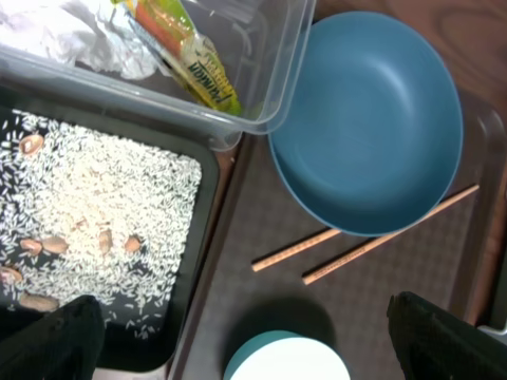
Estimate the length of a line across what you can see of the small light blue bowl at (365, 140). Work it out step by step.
True size ≈ 20.0 cm
Edge pixels: (334, 227), (411, 29)
Size in pixels = √((411 - 334)² + (227 - 29)²) = 212 px
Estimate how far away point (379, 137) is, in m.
0.361
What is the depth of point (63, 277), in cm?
28.3
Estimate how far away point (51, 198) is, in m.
0.281
